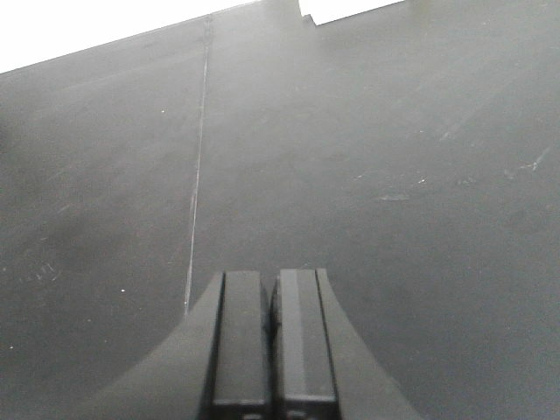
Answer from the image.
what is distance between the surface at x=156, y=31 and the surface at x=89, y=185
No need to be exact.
Approximately 42 centimetres

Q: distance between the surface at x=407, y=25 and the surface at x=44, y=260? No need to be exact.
Approximately 46 centimetres

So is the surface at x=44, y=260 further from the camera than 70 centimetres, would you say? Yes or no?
No

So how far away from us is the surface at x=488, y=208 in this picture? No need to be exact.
Approximately 28 centimetres

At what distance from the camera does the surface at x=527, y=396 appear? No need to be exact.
Approximately 19 centimetres

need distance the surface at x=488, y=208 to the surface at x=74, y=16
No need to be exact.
Approximately 74 centimetres

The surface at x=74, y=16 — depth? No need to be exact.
Approximately 75 centimetres

